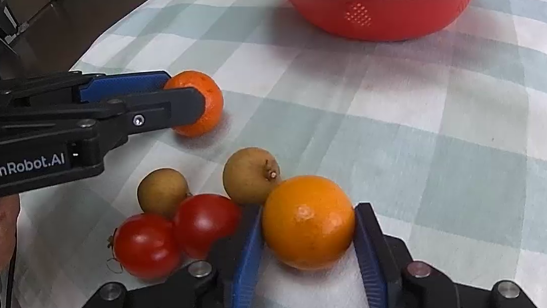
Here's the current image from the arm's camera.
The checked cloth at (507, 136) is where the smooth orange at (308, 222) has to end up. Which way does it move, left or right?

right

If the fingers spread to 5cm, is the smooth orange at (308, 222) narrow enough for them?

yes

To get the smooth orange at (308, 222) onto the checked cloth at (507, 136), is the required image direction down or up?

up

